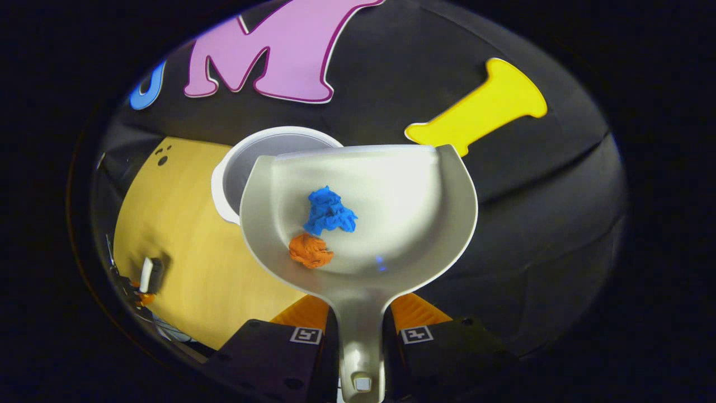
A straight line from the orange paper ball located at (x=310, y=251) to the pale dustpan located at (x=391, y=184) would be 102 mm long.
Taking depth into account, the blue paper ball located at (x=329, y=212) and the surface at (x=419, y=202) are 86 mm apart.
The surface at (x=315, y=201) and the surface at (x=268, y=174) sit about 64 mm from each other.
As far as I can tell, the pale dustpan located at (x=391, y=184) is 168 mm from the camera.
The range from the camera to the orange paper ball located at (x=310, y=251) is 146 mm.
The distance between the lens and the blue paper ball located at (x=329, y=212) is 155 mm.
The surface at (x=454, y=85) appears at a camera distance of 157 mm.
